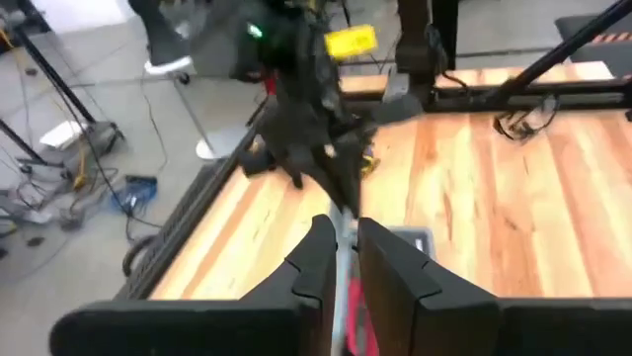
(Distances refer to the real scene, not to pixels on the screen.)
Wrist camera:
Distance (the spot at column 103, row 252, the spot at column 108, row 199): 0.54 metres
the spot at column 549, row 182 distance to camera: 0.50 metres
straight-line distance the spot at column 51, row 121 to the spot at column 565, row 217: 4.04 metres
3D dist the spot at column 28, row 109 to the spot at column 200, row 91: 1.76 metres
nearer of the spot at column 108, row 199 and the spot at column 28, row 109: The spot at column 108, row 199
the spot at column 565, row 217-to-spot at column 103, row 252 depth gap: 1.42 metres
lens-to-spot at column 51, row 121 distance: 3.10 metres
